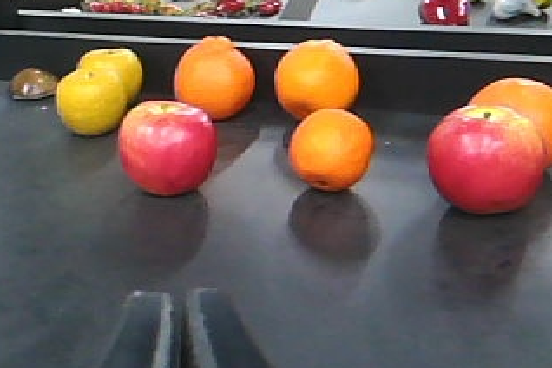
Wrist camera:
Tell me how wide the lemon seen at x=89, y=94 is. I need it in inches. 3.1 inches
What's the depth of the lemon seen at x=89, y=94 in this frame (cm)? 96.4 centimeters
